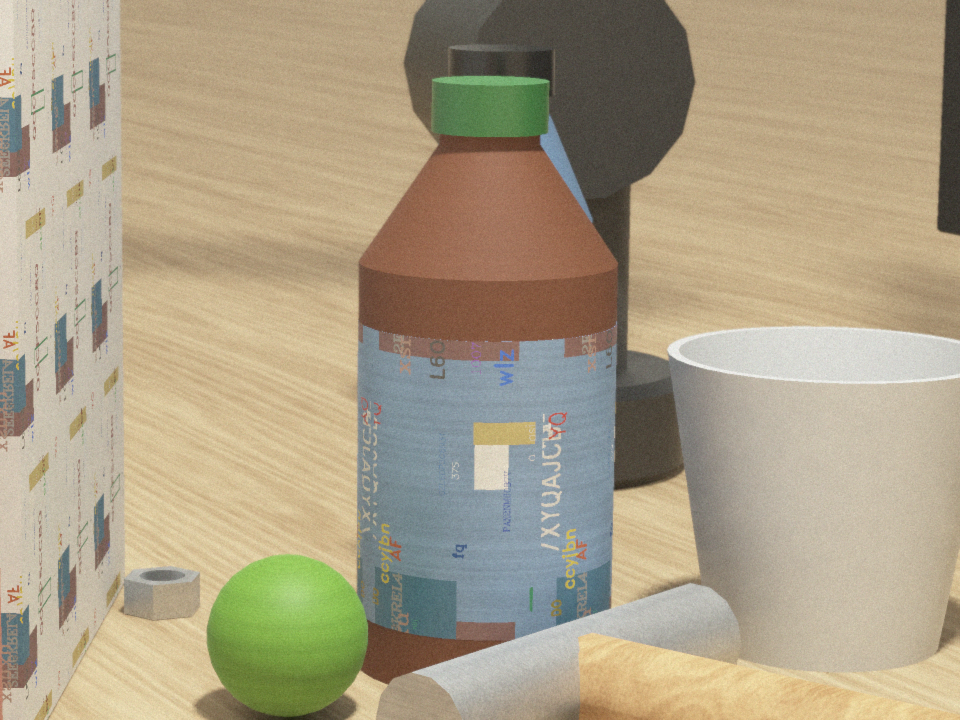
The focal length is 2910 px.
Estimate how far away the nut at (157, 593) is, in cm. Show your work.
Physical size ≈ 2.1 cm
Edges: (124, 593), (199, 593)
Apparent size = 199 - 124 = 75 px
Depth = focal length * physical size / apparent size = 2910 * 2.1 / 75 = 81.5 cm
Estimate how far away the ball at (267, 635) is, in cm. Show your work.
Physical size ≈ 3.9 cm
Edges: (207, 635), (367, 635)
Apparent size = 367 - 207 = 160 px
Depth = focal length * physical size / apparent size = 2910 * 3.9 / 160 = 70.9 cm
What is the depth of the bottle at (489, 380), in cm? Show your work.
Physical size ≈ 6.6 cm
Edges: (358, 379), (615, 381)
Apparent size = sqrt((615 - 358)^2 + (381 - 379)^2) = 257 px
Depth = focal length * physical size / apparent size = 2910 * 6.6 / 257 = 74.7 cm
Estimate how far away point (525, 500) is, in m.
0.730
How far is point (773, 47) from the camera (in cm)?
317.9
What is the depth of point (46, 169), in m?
0.698
